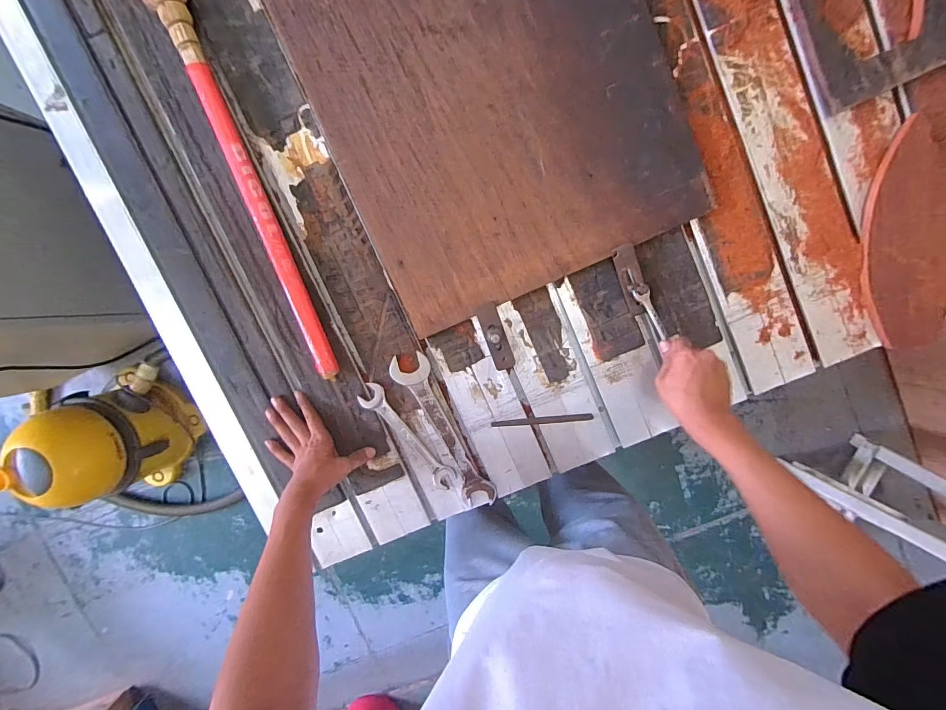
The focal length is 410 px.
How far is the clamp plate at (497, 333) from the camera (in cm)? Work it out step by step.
Edges: (482, 305), (508, 372)
True size across the view: about 10.1 cm
Size in pixels = sqrt((508 - 482)^2 + (372 - 305)^2) = 72 px
Depth = focal length * true size / size in pixels = 410 * 10.1 / 72 = 57.5 cm
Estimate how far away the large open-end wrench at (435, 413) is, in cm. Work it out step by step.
Edges: (402, 355), (480, 504)
True size across the view: about 24.8 cm
Size in pixels = sqrt((480 - 402)^2 + (504 - 355)^2) = 168 px
Depth = focal length * true size / size in pixels = 410 * 24.8 / 168 = 60.5 cm
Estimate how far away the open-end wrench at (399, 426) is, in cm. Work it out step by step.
Edges: (364, 384), (457, 483)
True size across the view: about 20.0 cm
Size in pixels = sqrt((457 - 364)^2 + (483 - 384)^2) = 136 px
Depth = focal length * true size / size in pixels = 410 * 20.0 / 136 = 60.3 cm
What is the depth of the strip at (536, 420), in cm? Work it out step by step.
Edges: (490, 424), (593, 415)
True size across the view: about 15.2 cm
Size in pixels = sqrt((593 - 490)^2 + (424 - 415)^2) = 103 px
Depth = focal length * true size / size in pixels = 410 * 15.2 / 103 = 60.5 cm
